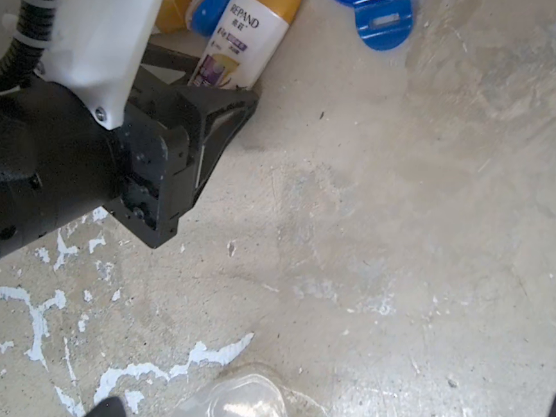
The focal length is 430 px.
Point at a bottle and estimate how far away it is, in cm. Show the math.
Location: (260, 11)
Edge pixels: (219, 21), (273, 52)
Span in pixels = √((273 - 219)² + (52 - 21)²) = 62 px
Real span ≈ 3.8 cm
Depth = focal length · real span / span in pixels = 430 · 3.8 / 62 = 26.4 cm
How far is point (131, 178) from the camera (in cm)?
19.8
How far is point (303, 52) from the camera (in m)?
0.275
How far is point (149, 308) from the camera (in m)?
0.306
